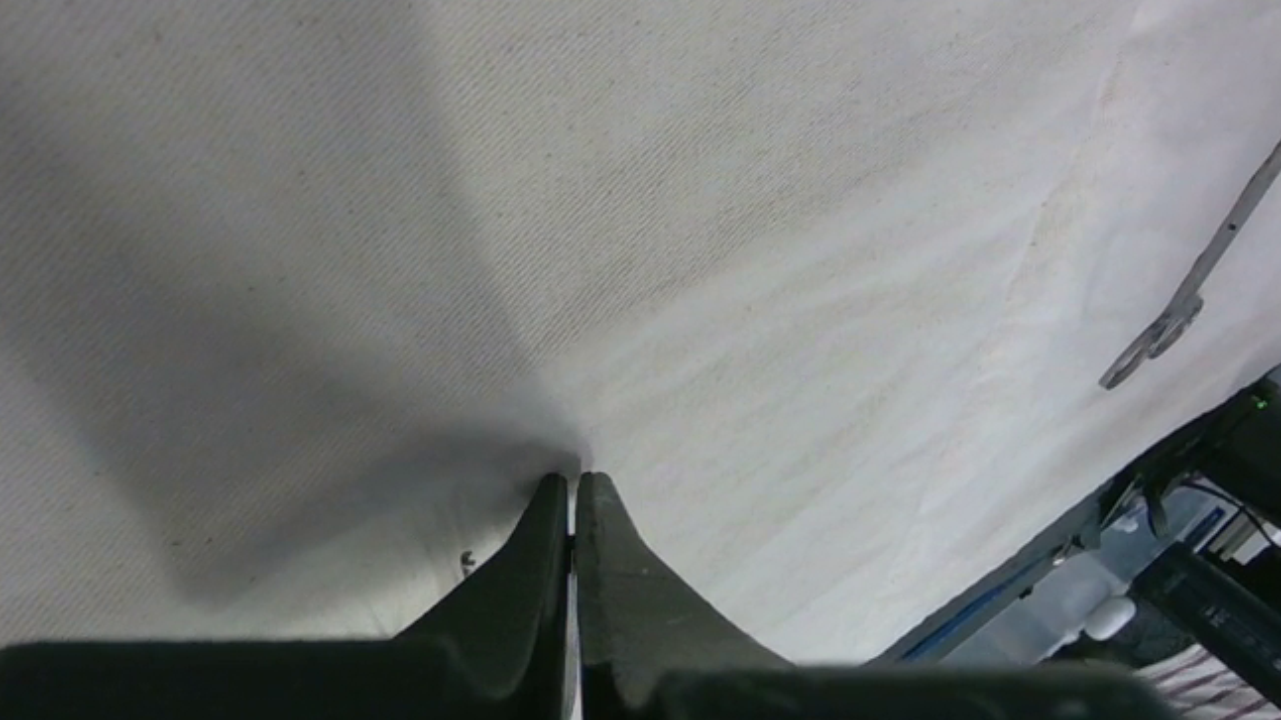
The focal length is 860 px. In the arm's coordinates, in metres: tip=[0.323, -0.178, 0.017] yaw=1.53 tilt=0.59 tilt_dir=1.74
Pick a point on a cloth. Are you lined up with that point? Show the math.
Cloth: at (278, 223)
Spot straight below the gripper: (573, 491)
Offset right in the image ≈ -0.037 m
Offset up in the image ≈ 0.070 m
Image right, in the arm's axes = (cos(yaw), sin(yaw)) = (cos(1.53), sin(1.53)) = (0.041, 0.999)
Image up, in the arm's axes = (-sin(yaw), cos(yaw)) = (-0.999, 0.041)
Move = offset right · image right + offset up · image up = -0.037 · (0.041, 0.999) + 0.070 · (-0.999, 0.041) = (-0.071, -0.034) m
Target = tip + move = (0.323, -0.178) + (-0.071, -0.034) = (0.252, -0.212) m
Distance to move = √((-0.071)² + (-0.034)²) = 0.079 m
Lined up (within 0.02 m)? 0.079 ≥ 0.02, so no
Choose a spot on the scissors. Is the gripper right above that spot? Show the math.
Scissors: at (1153, 342)
Spot straight below the gripper: (573, 491)
Offset right in the image ≈ 0.259 m
Offset up in the image ≈ -0.088 m, after correcting for the viewing angle (in raw pixels, the point is above the landing spot)
Image right, in the arm's axes = (cos(yaw), sin(yaw)) = (cos(1.53), sin(1.53)) = (0.041, 0.999)
Image up, in the arm's axes = (-sin(yaw), cos(yaw)) = (-0.999, 0.041)
Move = offset right · image right + offset up · image up = 0.259 · (0.041, 0.999) + (-0.088) · (-0.999, 0.041) = (0.099, 0.255) m
Target = tip + move = (0.323, -0.178) + (0.099, 0.255) = (0.422, 0.077) m
Distance to move = √(0.099² + 0.255²) = 0.274 m
Lined up (within 0.02 m)? 0.274 ≥ 0.02, so no
